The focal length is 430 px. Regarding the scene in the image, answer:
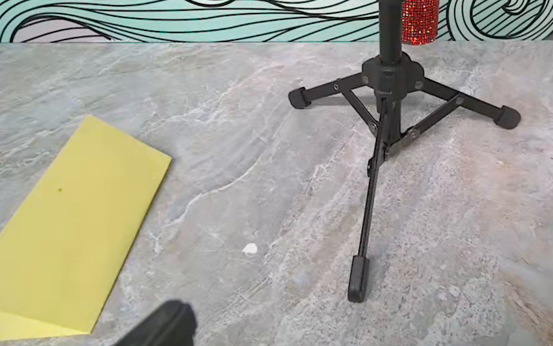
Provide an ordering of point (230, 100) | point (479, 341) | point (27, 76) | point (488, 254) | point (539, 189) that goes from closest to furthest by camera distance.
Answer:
1. point (479, 341)
2. point (488, 254)
3. point (539, 189)
4. point (230, 100)
5. point (27, 76)

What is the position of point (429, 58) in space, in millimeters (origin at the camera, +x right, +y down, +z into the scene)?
(154, -106, 411)

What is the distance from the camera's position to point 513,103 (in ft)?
1.119

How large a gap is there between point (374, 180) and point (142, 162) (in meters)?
0.173

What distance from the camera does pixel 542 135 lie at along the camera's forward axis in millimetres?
307

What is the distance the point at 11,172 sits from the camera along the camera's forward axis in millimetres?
385

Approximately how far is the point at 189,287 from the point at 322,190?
9.4 cm

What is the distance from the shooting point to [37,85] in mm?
489

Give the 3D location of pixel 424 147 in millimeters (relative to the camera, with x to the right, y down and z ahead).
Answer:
(112, -17, 319)

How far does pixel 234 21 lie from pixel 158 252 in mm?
312

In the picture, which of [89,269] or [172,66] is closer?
[89,269]

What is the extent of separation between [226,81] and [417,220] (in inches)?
9.56

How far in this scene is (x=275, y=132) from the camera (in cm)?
36.5

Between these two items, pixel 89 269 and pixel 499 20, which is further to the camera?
pixel 499 20

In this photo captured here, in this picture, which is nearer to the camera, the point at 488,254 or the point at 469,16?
the point at 488,254

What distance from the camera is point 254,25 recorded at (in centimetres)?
52.9

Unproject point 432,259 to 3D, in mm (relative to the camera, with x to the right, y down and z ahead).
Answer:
(92, 48, 255)

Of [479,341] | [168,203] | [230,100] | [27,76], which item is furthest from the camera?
[27,76]

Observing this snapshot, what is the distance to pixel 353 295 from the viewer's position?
247 millimetres

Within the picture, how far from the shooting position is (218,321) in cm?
26.0

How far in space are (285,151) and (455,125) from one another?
136 millimetres

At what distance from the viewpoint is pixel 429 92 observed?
0.332 meters

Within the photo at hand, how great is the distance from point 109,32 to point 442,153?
0.434 meters
